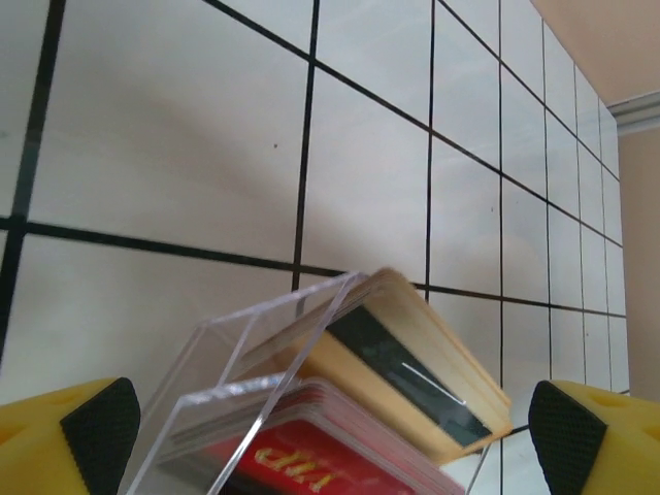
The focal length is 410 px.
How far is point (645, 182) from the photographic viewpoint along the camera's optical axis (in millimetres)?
629

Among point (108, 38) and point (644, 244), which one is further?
point (644, 244)

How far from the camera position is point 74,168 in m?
0.123

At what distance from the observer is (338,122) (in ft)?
0.667

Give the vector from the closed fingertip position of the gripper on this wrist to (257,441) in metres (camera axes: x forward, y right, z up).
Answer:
(0.011, -0.020, -0.015)

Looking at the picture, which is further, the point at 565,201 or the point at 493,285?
the point at 565,201

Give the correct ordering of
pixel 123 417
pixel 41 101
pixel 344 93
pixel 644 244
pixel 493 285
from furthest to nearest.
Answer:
pixel 644 244
pixel 493 285
pixel 344 93
pixel 41 101
pixel 123 417

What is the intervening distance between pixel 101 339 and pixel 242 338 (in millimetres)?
50

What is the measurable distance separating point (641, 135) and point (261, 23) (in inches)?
27.95

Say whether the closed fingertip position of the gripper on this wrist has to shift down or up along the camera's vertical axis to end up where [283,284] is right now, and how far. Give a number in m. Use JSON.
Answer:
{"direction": "up", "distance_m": 0.020}

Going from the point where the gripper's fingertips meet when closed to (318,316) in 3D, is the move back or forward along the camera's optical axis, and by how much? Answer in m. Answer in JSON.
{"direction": "forward", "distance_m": 0.020}

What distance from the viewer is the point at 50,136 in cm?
12.0

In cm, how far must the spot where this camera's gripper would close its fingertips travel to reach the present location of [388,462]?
3.7

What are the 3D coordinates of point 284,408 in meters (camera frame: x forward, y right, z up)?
(0.100, -0.011, -0.039)

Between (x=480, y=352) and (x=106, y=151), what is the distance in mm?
255

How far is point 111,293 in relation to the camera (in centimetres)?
12.8

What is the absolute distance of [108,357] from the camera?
126mm

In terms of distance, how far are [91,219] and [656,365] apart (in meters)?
0.729

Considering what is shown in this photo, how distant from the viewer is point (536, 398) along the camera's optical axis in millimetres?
92

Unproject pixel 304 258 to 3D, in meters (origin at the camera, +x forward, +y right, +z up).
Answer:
(0.182, -0.010, -0.004)

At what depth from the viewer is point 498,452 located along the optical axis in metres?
0.291

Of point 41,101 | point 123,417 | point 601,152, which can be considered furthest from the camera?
point 601,152

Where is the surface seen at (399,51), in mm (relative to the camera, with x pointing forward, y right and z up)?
(243, 43, 119)

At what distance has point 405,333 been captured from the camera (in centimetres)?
11.5

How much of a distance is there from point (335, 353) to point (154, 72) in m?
0.114

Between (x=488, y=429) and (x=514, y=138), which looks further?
(x=514, y=138)

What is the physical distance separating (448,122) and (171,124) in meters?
0.194
